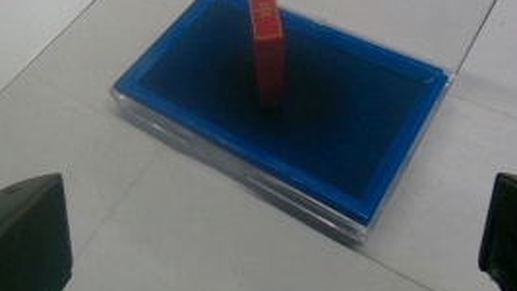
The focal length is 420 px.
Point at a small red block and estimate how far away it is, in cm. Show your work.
Location: (266, 41)
Endpoints: (252, 45), (283, 42)
Apparent size = sqrt((283 - 252)^2 + (45 - 42)^2) = 31 px
Physical size: about 1.1 cm
Distance from the camera = focal length * physical size / apparent size = 420 * 1.1 / 31 = 14.9 cm
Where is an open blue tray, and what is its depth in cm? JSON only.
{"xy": [330, 150], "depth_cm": 17.5}
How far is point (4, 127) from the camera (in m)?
0.220
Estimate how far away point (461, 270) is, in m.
0.161
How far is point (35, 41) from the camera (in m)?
0.249
